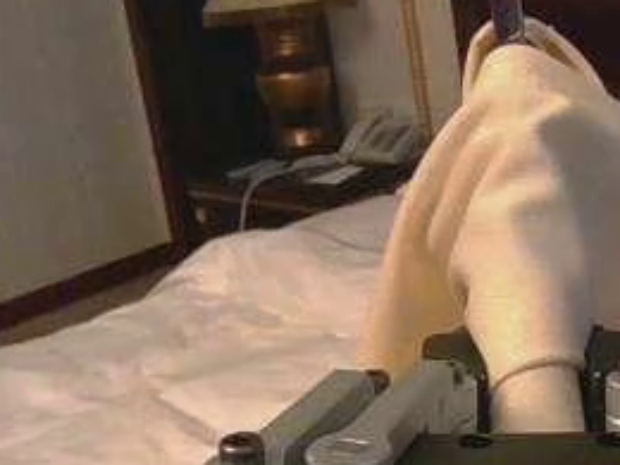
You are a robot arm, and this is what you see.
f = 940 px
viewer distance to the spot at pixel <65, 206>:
382 cm.
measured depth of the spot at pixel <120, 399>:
138 cm.
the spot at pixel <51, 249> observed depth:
381 cm.
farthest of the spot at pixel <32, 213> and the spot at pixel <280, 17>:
The spot at pixel <32, 213>.
